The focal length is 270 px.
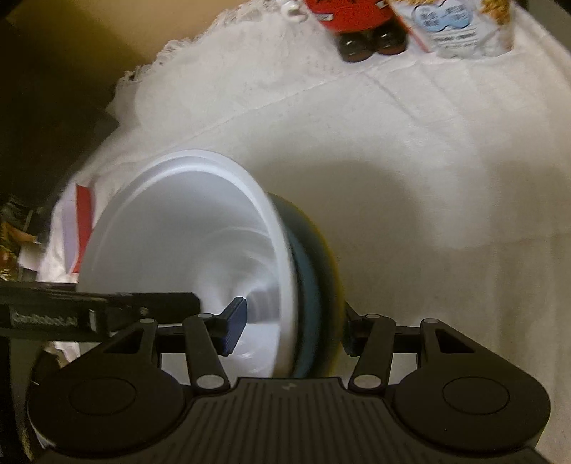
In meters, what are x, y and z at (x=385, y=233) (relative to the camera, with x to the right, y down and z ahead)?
(0.069, -0.004, 0.183)

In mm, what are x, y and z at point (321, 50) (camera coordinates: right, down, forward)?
(42, -249, 287)

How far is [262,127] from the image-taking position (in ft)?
0.943

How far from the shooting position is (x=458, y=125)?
17.6cm

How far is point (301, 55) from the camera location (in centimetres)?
29.2

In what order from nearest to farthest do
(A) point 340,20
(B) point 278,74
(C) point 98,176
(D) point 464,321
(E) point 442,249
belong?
(D) point 464,321
(E) point 442,249
(A) point 340,20
(B) point 278,74
(C) point 98,176

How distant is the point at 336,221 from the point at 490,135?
5.96 inches

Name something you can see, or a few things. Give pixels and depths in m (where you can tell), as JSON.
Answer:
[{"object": "dark bowl", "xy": [313, 285]}, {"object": "white bowl", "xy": [185, 243], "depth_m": 0.157}]

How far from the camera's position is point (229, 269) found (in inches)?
6.34

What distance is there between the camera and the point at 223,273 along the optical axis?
0.534 feet

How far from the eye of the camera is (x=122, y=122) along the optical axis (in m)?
0.385

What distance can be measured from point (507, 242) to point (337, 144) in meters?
0.166

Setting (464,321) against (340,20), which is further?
(340,20)

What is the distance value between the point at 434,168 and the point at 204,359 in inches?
7.72

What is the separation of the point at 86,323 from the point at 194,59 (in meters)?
0.397

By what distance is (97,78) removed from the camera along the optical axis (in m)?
0.366

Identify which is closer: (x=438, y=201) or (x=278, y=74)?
(x=438, y=201)

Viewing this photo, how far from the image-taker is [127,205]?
124mm
